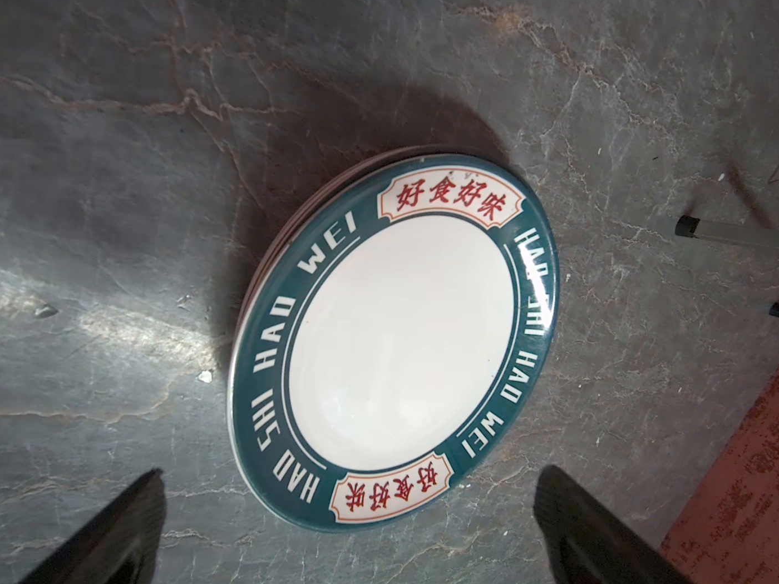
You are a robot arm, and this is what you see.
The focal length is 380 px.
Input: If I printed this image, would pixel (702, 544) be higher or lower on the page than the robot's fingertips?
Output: lower
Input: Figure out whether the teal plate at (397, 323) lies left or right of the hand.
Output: right
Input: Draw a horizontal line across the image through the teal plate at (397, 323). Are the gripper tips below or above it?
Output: below
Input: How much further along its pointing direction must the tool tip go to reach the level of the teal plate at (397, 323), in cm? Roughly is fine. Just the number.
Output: 11
